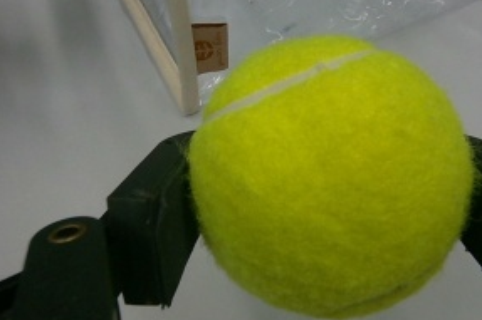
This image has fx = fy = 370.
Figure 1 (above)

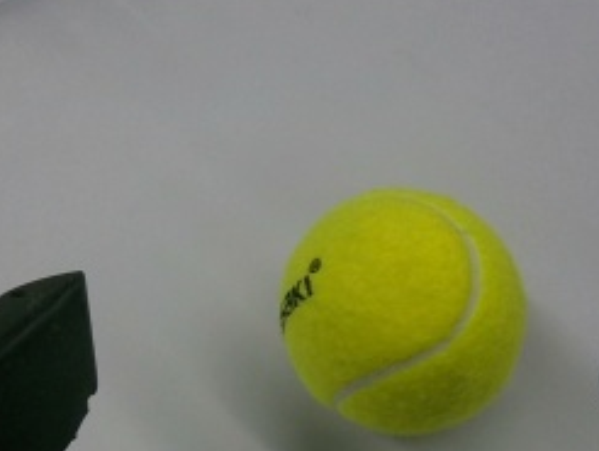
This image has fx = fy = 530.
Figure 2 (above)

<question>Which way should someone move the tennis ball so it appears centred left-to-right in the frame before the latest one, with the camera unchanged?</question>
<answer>left</answer>
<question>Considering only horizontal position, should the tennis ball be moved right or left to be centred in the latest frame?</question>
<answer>left</answer>
